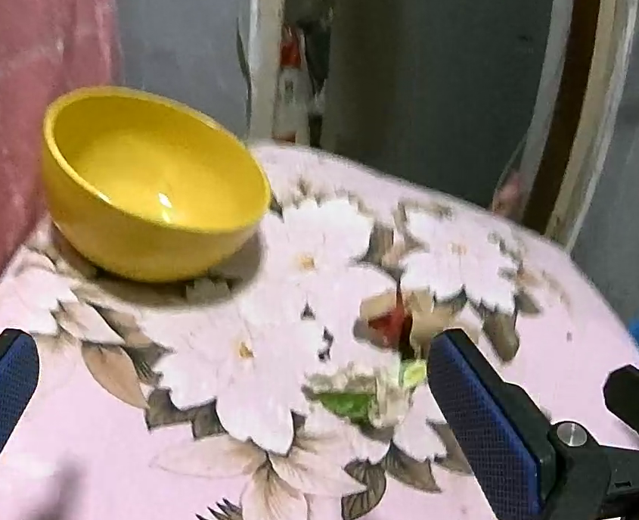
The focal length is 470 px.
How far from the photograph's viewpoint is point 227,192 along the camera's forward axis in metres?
0.303

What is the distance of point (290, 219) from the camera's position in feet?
1.092

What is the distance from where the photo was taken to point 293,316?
0.271m

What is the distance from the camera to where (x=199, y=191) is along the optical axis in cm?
31.1

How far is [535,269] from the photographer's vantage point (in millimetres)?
358

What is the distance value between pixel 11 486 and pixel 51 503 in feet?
0.055

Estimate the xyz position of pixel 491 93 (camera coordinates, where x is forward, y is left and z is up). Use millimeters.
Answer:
(1142, -480, 425)

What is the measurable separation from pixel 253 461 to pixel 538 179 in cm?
104.4

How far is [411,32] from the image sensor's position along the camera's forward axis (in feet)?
3.269

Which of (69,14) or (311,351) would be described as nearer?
(311,351)

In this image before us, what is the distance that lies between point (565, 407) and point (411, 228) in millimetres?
174

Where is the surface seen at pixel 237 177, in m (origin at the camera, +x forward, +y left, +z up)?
(0.299, 0.053, 0.054)

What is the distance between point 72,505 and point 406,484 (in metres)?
0.138

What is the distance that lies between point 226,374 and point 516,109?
1.233m

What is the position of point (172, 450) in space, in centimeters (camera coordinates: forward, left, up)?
(17.2, 5.6, -8.0)

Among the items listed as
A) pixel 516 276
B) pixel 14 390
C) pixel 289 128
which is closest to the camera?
pixel 14 390

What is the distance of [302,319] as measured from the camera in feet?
0.894

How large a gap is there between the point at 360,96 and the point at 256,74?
0.668 metres

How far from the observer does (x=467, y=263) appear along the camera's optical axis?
1.104 feet

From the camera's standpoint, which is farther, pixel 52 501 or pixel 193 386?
pixel 193 386

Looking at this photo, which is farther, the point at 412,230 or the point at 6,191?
the point at 412,230

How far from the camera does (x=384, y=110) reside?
1128 mm

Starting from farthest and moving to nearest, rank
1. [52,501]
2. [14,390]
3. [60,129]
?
1. [60,129]
2. [52,501]
3. [14,390]
